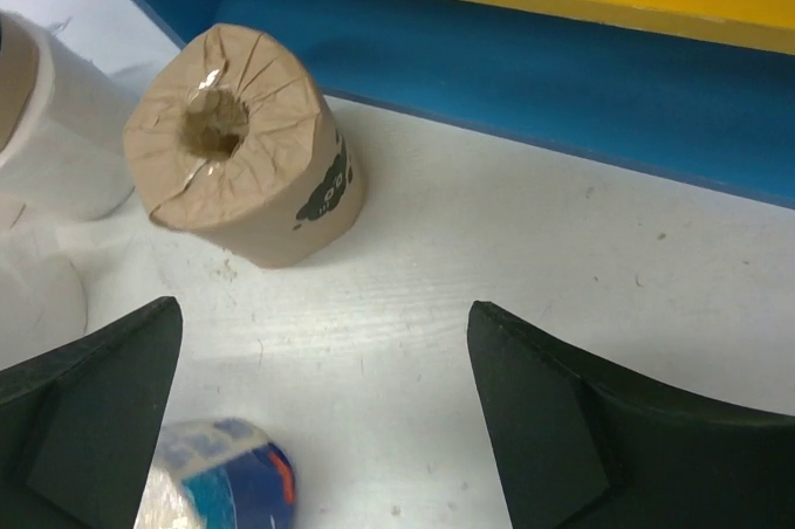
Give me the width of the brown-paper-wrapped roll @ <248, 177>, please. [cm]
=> 10.0 cm
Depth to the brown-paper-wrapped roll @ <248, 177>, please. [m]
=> 0.237 m
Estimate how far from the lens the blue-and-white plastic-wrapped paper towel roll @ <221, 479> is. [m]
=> 0.246 m
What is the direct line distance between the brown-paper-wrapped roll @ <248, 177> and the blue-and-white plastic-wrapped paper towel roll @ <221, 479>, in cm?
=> 14.6 cm
